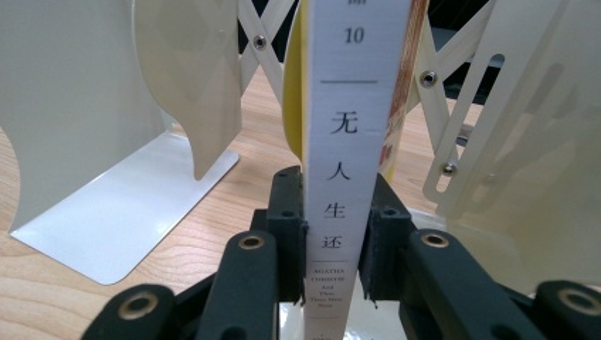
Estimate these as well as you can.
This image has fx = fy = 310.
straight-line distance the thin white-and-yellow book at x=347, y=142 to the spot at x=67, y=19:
21.2 cm
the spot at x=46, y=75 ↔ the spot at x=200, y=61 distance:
9.1 cm
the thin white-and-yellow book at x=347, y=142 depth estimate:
6.3 cm
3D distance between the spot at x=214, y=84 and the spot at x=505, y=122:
18.1 cm
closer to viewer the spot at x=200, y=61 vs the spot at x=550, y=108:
the spot at x=550, y=108
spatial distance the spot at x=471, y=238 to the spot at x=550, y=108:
9.5 cm
